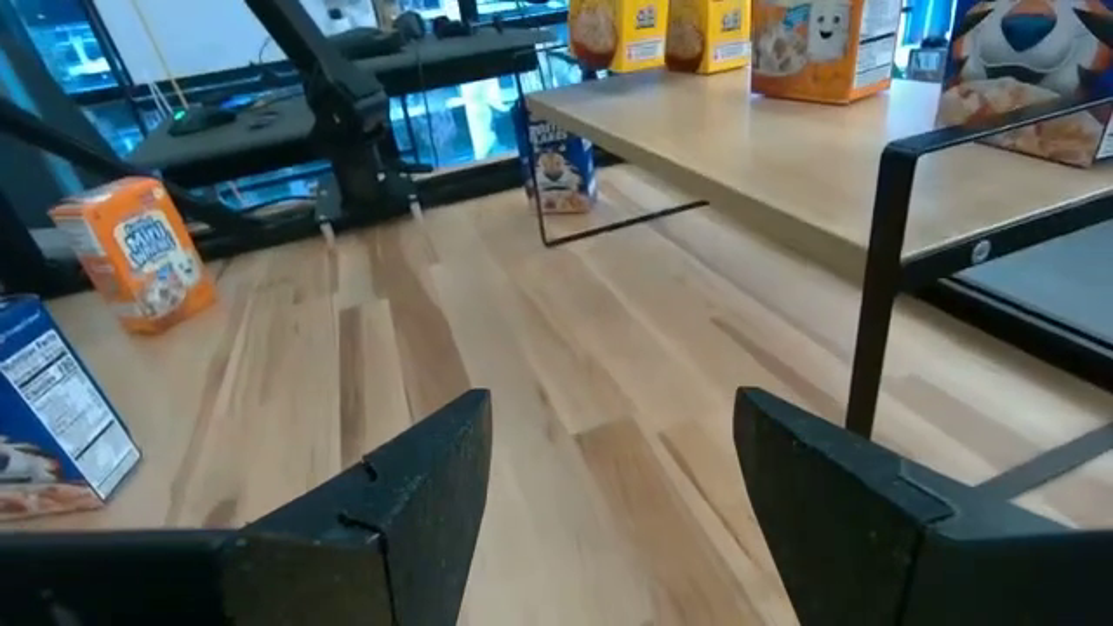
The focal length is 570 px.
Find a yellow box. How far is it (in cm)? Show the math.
Position in the image: (616, 26)
Edge pixels: (571, 35), (665, 35)
Size in pixels = 665 - 571 = 94 px
Real size: about 7.3 cm
Depth = focal length * real size / size in pixels = 570 * 7.3 / 94 = 44.3 cm
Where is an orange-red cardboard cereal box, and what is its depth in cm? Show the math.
Position in the image: (825, 40)
Edge pixels: (755, 52), (894, 52)
Size in pixels = 894 - 755 = 139 px
Real size: about 7.8 cm
Depth = focal length * real size / size in pixels = 570 * 7.8 / 139 = 32.0 cm
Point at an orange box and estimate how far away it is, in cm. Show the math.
Position in the image: (122, 225)
Edge pixels: (99, 187), (178, 320)
Size in pixels = sqrt((178 - 99)^2 + (320 - 187)^2) = 155 px
Real size: about 12.8 cm
Depth = focal length * real size / size in pixels = 570 * 12.8 / 155 = 47.1 cm
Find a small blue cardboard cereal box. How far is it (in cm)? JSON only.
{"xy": [66, 446], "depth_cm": 30.9}
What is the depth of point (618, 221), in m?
0.603
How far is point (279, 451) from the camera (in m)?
0.354
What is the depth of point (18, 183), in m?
1.286
